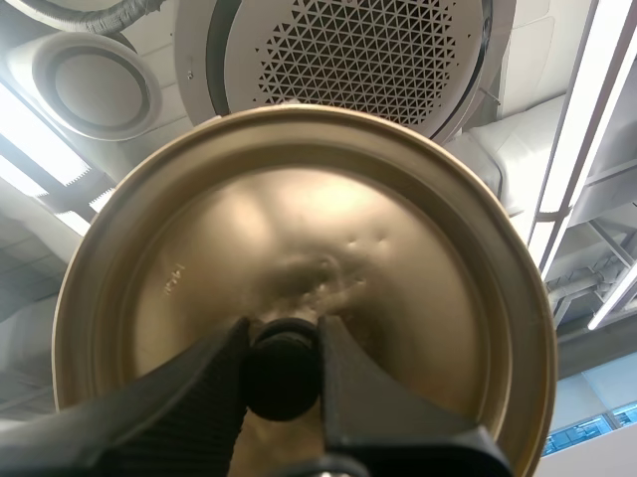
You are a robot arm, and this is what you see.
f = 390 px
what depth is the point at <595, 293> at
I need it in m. 3.09 meters
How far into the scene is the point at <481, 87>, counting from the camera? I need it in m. 1.04 meters
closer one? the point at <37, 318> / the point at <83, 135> the point at <83, 135>
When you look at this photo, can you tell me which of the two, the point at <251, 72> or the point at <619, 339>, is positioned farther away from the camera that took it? the point at <619, 339>
